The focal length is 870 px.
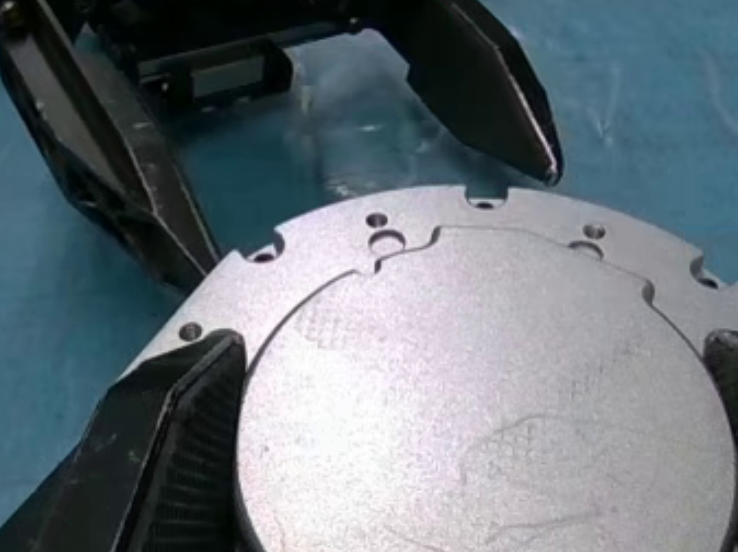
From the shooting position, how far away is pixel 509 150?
0.608ft

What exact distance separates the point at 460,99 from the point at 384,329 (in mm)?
110

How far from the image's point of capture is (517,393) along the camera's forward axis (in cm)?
9.1

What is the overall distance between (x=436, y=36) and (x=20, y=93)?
0.090 meters

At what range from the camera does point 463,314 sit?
0.099 m

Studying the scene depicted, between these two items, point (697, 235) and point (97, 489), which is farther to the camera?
point (697, 235)

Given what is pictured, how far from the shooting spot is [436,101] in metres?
0.205

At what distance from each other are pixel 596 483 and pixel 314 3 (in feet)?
0.518

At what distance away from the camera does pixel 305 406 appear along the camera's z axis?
3.59 inches

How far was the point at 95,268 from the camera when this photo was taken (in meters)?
0.187

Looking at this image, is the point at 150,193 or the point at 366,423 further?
the point at 150,193

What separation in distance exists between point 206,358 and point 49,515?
26 mm

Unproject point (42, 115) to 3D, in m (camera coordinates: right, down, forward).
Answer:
(-0.057, -0.028, 0.152)

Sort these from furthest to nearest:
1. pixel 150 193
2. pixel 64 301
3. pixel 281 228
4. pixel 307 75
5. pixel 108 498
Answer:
pixel 307 75 → pixel 64 301 → pixel 150 193 → pixel 281 228 → pixel 108 498

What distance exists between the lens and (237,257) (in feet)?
0.371

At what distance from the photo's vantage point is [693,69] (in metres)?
0.233

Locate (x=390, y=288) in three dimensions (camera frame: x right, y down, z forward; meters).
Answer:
(0.003, 0.002, 0.103)

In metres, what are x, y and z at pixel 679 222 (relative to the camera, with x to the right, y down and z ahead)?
(0.068, -0.012, 0.188)

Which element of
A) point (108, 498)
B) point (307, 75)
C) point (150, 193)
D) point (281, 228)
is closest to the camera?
point (108, 498)

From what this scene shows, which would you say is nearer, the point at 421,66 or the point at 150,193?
the point at 150,193

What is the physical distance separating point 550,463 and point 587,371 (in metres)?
0.013

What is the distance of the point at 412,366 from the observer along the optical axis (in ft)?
0.310

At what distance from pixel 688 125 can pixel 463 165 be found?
0.058 m
